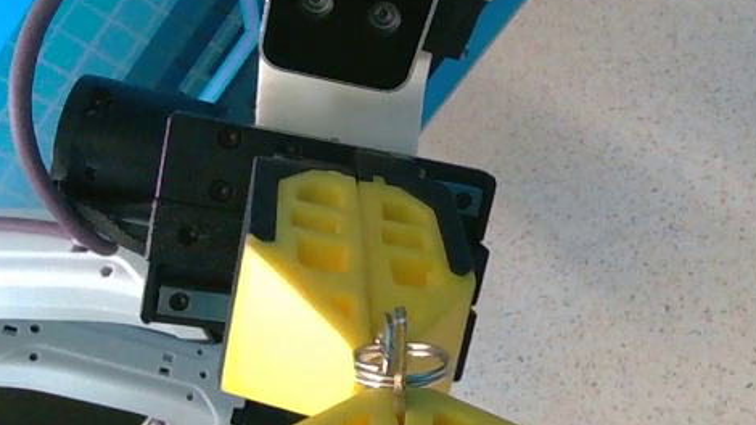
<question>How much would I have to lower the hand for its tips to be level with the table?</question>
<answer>~34.3 centimeters</answer>
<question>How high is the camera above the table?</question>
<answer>~41.1 centimeters</answer>
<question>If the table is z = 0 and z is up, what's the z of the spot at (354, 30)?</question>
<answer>~34.4 centimeters</answer>
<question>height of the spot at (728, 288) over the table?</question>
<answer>~0.0 centimeters</answer>
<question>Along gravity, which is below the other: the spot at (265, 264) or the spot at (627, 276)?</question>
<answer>the spot at (627, 276)</answer>
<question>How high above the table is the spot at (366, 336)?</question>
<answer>~34.0 centimeters</answer>
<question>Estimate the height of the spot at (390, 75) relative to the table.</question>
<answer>~32.9 centimeters</answer>
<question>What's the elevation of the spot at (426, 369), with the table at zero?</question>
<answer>~32.7 centimeters</answer>
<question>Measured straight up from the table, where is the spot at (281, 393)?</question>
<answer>~34.2 centimeters</answer>
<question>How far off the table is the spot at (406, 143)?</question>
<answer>~30.6 centimeters</answer>
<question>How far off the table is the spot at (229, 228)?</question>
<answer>~33.9 centimeters</answer>
